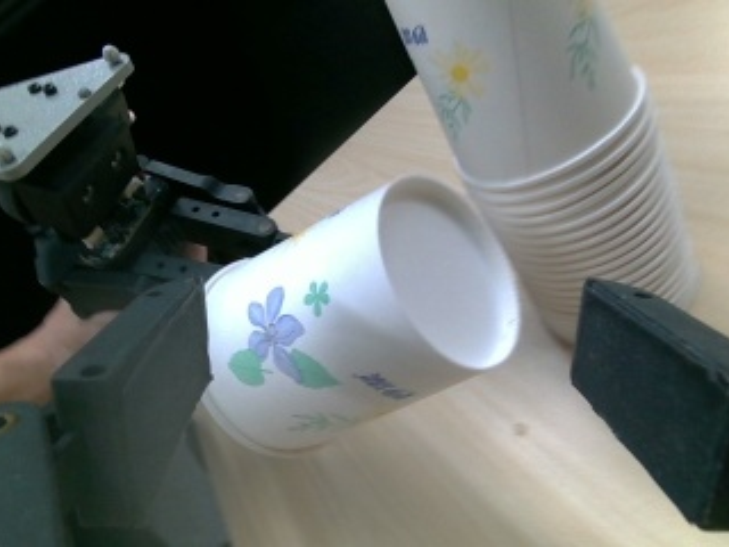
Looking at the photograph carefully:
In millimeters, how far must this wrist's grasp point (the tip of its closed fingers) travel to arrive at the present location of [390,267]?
8

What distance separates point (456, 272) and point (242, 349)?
0.206ft

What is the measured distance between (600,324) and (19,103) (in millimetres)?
188

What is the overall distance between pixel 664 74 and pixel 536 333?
215 millimetres

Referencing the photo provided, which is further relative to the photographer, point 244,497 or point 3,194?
point 244,497

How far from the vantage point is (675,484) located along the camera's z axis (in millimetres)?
74

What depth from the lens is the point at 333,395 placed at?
129 millimetres

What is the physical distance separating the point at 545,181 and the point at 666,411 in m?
0.111

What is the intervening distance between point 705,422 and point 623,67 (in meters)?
0.137

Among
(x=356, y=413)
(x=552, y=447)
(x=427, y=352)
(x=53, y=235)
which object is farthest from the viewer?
(x=552, y=447)

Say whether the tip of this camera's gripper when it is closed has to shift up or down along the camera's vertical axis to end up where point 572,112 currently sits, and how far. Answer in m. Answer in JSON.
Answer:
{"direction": "up", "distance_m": 0.058}

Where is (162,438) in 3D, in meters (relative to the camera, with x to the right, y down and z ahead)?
(-0.030, 0.025, 0.073)

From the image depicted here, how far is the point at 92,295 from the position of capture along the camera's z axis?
18.9 cm

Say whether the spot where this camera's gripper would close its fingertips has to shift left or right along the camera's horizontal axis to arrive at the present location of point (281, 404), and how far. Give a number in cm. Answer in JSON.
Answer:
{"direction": "left", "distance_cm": 2.8}

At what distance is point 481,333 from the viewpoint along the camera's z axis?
4.98 inches

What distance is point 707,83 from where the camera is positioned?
0.308 metres

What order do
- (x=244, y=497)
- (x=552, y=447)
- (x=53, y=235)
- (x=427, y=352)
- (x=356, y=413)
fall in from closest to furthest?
(x=427, y=352) → (x=356, y=413) → (x=53, y=235) → (x=552, y=447) → (x=244, y=497)

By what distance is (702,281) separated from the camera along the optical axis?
22.4 cm

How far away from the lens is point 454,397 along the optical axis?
0.842ft

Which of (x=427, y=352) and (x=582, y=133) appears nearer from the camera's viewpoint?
(x=427, y=352)

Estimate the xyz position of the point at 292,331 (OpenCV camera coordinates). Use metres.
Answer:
(-0.018, 0.015, 0.125)

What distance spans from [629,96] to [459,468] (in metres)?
0.167

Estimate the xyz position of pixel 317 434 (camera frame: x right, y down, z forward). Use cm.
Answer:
(-1.4, 4.7, 14.6)

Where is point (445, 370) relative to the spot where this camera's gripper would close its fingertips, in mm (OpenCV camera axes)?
(14, 16, 4)

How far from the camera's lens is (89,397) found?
6.0cm

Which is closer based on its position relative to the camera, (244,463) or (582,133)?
(582,133)

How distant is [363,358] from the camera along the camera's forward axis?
118mm
